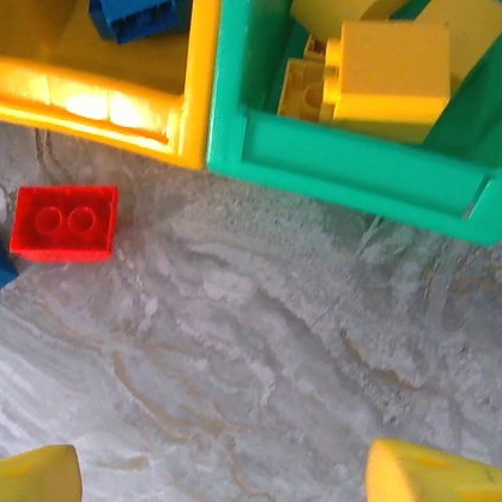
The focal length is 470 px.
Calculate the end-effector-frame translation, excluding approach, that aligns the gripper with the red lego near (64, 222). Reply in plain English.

Aligning the claw with the red lego near (64, 222) in the gripper's frame takes 2.8 inches to the left and 0.3 inches up.

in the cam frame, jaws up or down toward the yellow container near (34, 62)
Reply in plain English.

To face the yellow container near (34, 62) head-on, the arm should shift in its camera frame up.

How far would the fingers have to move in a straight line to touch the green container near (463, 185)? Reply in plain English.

Measured from the fingertips, the green container near (463, 185) is 5.4 inches away.

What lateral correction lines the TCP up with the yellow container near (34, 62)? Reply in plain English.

With respect to the gripper tips, the lateral displacement of the yellow container near (34, 62) is 3.2 inches to the left.

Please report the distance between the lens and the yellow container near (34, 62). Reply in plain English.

The distance from the camera to the yellow container near (34, 62) comes out to 8.0 inches.

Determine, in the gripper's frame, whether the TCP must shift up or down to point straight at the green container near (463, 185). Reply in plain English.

To aim directly at the green container near (463, 185), the end effector must shift, in its own frame, up.

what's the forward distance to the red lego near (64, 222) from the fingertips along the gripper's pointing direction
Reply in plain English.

The forward distance from the fingertips along the gripper's axis to the red lego near (64, 222) is 5.4 inches.

